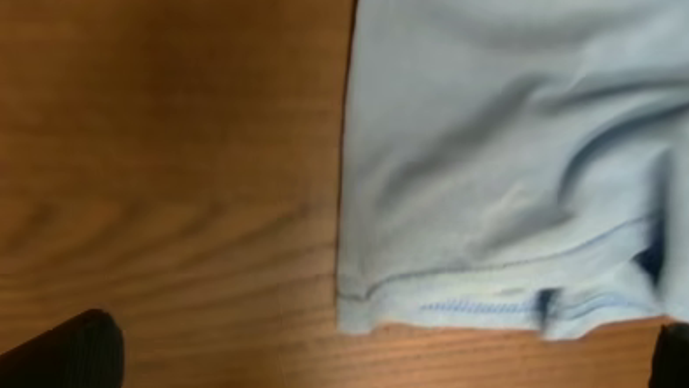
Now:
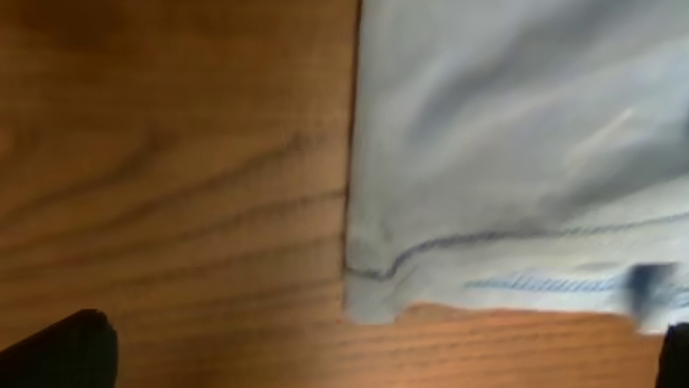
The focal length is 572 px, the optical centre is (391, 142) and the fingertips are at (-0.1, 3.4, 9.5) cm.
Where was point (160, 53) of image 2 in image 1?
[219, 154]
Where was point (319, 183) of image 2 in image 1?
[319, 237]
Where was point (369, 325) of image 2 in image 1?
[353, 337]
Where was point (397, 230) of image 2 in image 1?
[370, 267]
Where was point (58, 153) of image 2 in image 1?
[150, 218]
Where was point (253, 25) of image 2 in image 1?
[277, 137]
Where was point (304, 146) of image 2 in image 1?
[308, 212]
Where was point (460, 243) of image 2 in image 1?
[414, 277]
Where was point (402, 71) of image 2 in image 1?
[371, 162]
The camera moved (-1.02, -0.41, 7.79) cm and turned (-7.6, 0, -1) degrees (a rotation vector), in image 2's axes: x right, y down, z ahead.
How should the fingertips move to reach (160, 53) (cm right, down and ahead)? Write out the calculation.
In image 1: (219, 154)
Lens distortion: small
Without the rotation = (219, 154) rotated by (7.6, 0, 1) degrees = (218, 75)
Shift in x = 218 − 160 = 58 px
Pixels from centre = 218 − 391 = -173 px
Depth = (focal length × move right − pixels from centre × move ahead) ÷ shift = (572 × (-1.02) − (-173) × 7.79) ÷ 58 = (-583.44 − (-1347.67)) ÷ 58 = 764.23 ÷ 58 = 13.2 cm
Right of the camera = (x − centre x) × depth ÷ focal length = (160 − 391) × 13.2 ÷ 572 = -5.3 cm
Down from the camera = (y − centre y) × depth ÷ focal length = (53 − 142) × 13.2 ÷ 572 = -2.1 cm
From the fingertips = (right, down, depth) − fingertips = (-5.3, -2.1, 13.2) − (-0.1, 3.4, 9.5) = (-5.2, -5.5, 3.7) cm
Between the fingers? no
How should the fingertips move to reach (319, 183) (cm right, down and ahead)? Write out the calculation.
In image 1: (319, 237)
Lens distortion: small
Without the rotation = (319, 237) rotated by (7.6, 0, 1) degrees = (319, 159)
Shift in y = 159 − 183 = -24 px
Pixels from centre = 159 − 142 = 17 px
Depth = (focal length × move down − pixels from centre × move ahead) ÷ shift = (572 × (-0.41) − 17 × 7.79) ÷ (-24) = (-234.52 − 132.43) ÷ (-24) = -366.95 ÷ (-24) = 15.3 cm
Right of the camera = (x − centre x) × depth ÷ focal length = (319 − 391) × 15.3 ÷ 572 = -1.9 cm
Down from the camera = (y − centre y) × depth ÷ focal length = (183 − 142) × 15.3 ÷ 572 = 1.1 cm
From the fingertips = (right, down, depth) − fingertips = (-1.9, 1.1, 15.3) − (-0.1, 3.4, 9.5) = (-1.8, -2.3, 5.8) cm
Between the fingers? no
